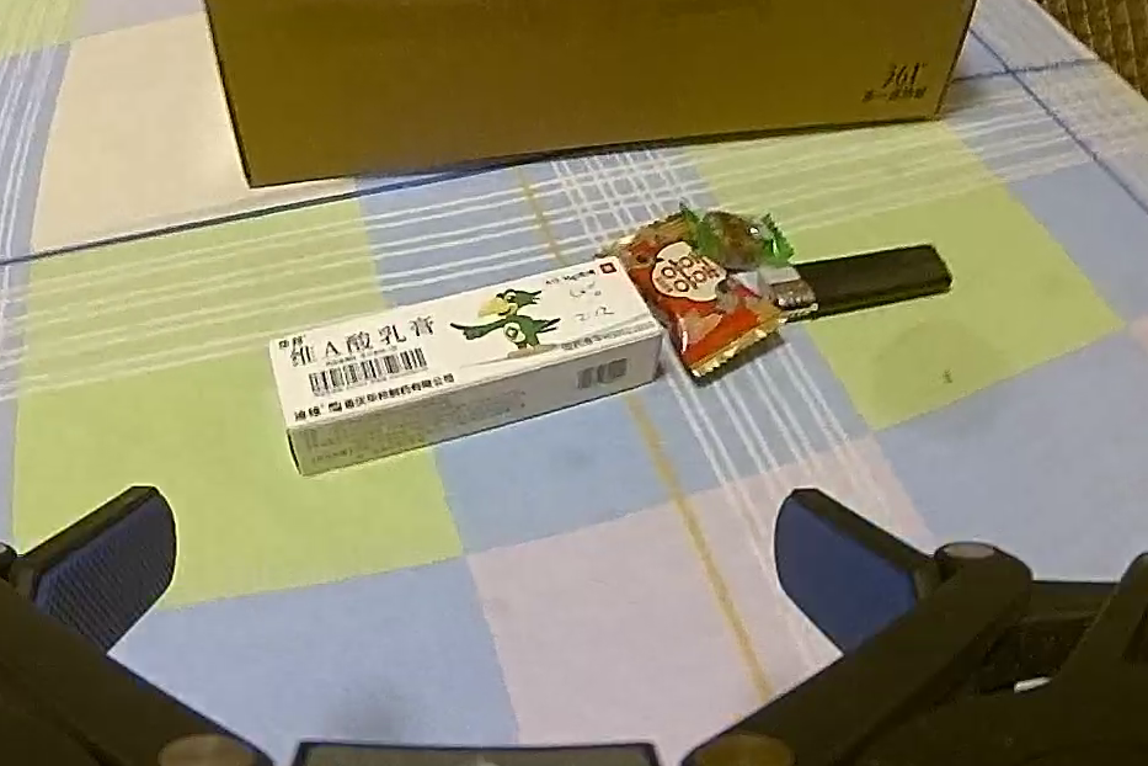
Hit the black lighter from its right side, as seen in the image: would it move toward the picture's middle?
Answer:
yes
If you kept only the pixel columns with index above width / 2, would the black lighter still be visible?
Answer:
yes
